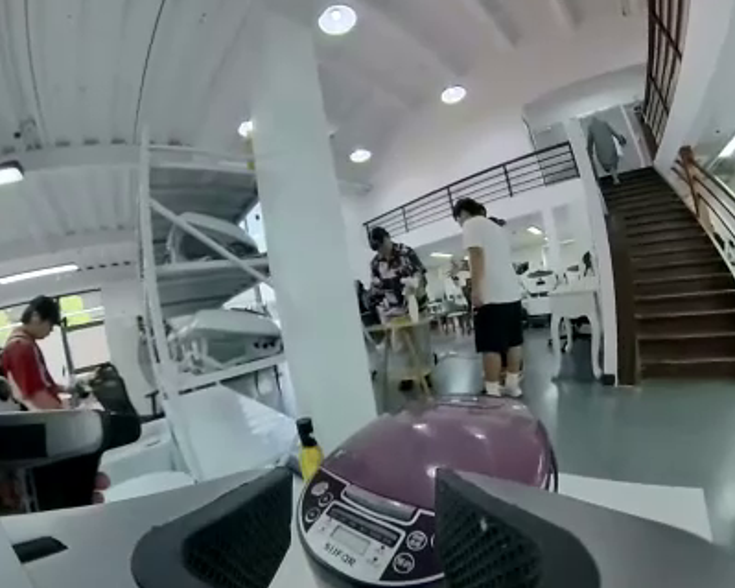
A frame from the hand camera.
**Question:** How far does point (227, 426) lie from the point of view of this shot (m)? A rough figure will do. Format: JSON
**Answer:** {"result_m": 1.39}

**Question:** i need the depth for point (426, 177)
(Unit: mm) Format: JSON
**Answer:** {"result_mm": 7226}

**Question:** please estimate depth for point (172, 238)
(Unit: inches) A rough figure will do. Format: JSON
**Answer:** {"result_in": 39}

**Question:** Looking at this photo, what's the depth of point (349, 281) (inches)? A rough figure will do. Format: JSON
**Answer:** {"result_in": 43}

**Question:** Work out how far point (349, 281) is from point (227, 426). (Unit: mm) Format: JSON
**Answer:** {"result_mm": 1146}

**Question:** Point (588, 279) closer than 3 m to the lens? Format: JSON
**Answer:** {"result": true}

